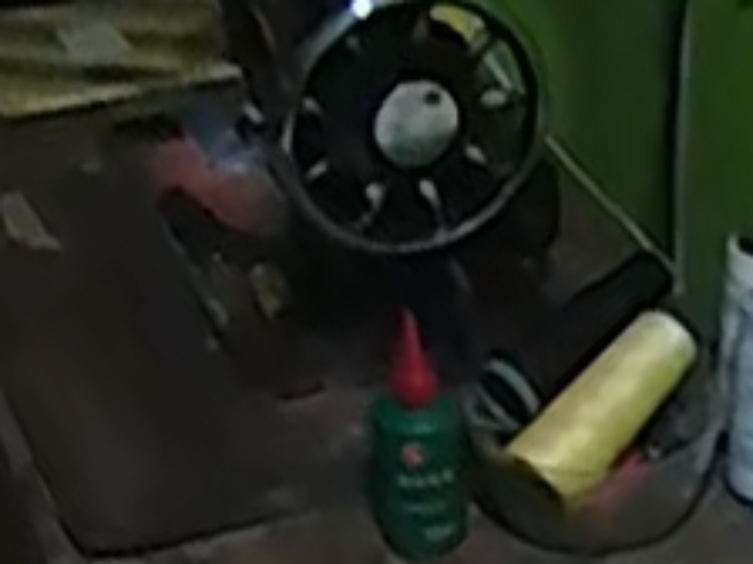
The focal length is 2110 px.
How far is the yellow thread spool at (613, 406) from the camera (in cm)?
101.6
